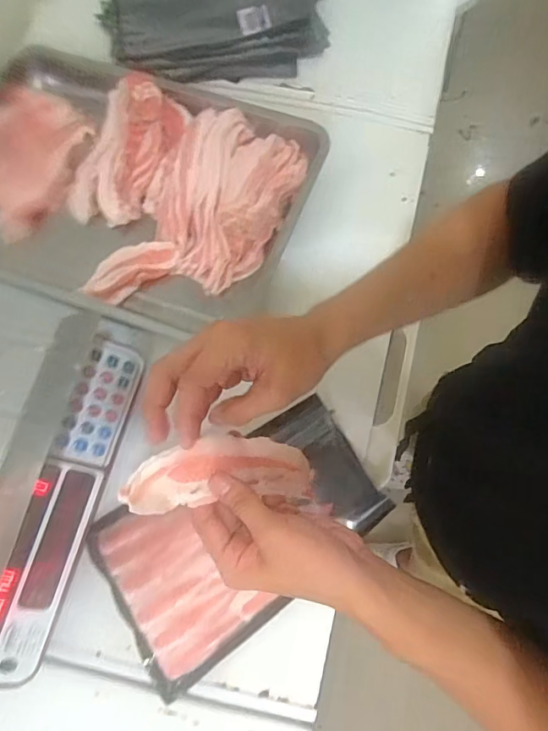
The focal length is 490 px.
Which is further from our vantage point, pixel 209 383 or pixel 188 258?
pixel 188 258

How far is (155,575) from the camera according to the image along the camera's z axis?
0.52 metres

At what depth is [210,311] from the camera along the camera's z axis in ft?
2.07

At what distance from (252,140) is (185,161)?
0.309 feet

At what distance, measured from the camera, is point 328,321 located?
394mm

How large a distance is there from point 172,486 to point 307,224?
39.5 cm

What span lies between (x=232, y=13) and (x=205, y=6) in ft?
0.15

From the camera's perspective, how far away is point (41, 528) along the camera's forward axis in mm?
518

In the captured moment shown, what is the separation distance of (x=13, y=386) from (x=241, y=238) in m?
0.30

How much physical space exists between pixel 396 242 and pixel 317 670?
0.52 meters

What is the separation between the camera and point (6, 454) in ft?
1.65

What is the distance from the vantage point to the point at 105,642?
525mm

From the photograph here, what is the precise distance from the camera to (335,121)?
2.239 feet

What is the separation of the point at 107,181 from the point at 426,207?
4.456ft

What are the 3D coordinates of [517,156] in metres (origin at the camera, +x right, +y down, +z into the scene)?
(0.927, -0.793, 1.762)

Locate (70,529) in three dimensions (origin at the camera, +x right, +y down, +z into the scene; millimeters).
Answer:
(-204, 169, 530)

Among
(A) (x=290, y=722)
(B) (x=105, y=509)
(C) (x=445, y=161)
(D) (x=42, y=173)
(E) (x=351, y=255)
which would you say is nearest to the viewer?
(A) (x=290, y=722)

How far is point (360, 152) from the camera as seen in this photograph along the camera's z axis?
0.66 metres

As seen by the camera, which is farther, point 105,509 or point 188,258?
point 188,258

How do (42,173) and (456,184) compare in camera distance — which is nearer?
(42,173)

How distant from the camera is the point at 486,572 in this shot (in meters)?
0.47

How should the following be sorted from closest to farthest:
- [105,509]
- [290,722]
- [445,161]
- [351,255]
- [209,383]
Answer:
[209,383] → [290,722] → [105,509] → [351,255] → [445,161]

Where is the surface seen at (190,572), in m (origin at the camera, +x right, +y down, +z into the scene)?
(-0.082, 0.215, 0.515)
